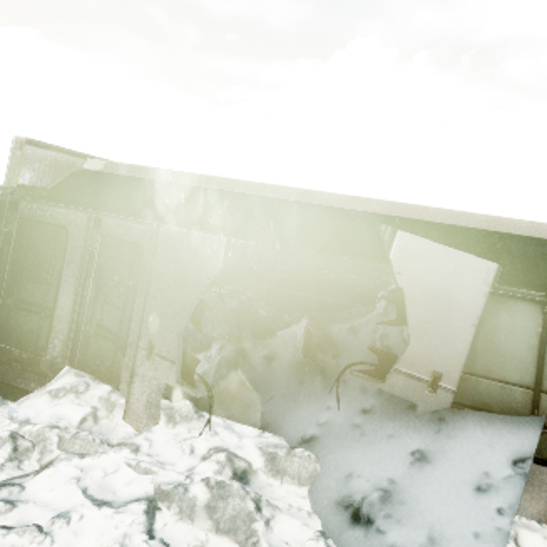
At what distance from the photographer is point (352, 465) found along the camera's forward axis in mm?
6587

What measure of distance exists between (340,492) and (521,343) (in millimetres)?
2640

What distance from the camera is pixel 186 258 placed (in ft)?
22.1

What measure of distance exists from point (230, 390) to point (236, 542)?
288cm

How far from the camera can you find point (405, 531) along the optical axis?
18.1 feet

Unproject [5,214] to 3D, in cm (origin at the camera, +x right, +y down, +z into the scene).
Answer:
(-463, -104, 900)

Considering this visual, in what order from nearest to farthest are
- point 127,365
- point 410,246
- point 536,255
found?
1. point 410,246
2. point 536,255
3. point 127,365

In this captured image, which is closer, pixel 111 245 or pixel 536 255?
pixel 536 255

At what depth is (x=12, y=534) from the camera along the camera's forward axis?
499cm

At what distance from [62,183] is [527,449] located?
786cm

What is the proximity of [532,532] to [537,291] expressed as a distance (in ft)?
8.35

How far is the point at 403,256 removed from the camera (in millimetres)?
6601

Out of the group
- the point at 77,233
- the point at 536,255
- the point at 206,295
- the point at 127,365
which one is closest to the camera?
the point at 536,255

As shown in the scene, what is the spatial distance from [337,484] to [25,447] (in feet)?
11.6

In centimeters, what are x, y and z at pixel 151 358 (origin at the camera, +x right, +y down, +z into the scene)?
(-157, 104, 704)

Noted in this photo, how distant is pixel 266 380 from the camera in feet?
27.8

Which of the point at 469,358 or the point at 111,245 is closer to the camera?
the point at 469,358

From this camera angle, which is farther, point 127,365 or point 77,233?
point 77,233

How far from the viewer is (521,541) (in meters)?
6.10

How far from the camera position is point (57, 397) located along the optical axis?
735cm

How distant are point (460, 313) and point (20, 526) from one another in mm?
5075

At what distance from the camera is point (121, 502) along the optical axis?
5.74m

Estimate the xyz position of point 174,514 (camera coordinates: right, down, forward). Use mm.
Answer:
(-991, 2312, 5719)
